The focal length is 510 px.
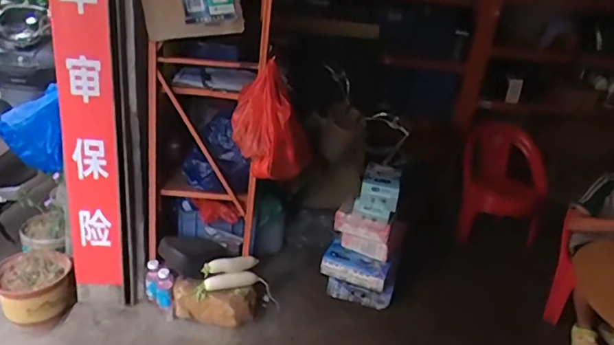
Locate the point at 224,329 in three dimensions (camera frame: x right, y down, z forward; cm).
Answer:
(-34.2, 64.8, 208.8)

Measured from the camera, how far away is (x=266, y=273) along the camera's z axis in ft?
9.097

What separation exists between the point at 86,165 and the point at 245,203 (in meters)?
0.639

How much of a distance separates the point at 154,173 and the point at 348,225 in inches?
36.31

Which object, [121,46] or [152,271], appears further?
[152,271]

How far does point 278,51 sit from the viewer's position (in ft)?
8.588

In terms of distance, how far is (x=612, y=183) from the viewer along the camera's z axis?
2295 mm

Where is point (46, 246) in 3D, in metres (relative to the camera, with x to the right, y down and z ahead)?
(-1.179, 0.334, 2.287)

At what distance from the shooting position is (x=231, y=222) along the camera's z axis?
2.339 metres

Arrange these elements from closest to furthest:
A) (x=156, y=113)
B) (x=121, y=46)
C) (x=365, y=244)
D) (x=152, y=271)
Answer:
(x=121, y=46) < (x=156, y=113) < (x=152, y=271) < (x=365, y=244)

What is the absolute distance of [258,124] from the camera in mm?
1865

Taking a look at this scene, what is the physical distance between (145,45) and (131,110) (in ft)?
0.804

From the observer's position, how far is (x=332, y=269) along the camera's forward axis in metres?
2.414

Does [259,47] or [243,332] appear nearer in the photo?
[259,47]

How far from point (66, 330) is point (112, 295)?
8.62 inches

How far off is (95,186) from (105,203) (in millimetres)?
80

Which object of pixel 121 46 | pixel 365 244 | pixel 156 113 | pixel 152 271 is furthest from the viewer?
pixel 365 244

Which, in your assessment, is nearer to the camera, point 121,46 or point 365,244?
point 121,46

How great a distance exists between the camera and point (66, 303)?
214.9cm

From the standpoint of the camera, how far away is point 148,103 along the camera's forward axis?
1.880 meters

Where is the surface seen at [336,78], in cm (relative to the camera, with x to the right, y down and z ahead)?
(15.6, -49.4, 264.5)

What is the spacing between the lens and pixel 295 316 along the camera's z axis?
7.123ft

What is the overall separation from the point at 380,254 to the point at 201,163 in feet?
3.112
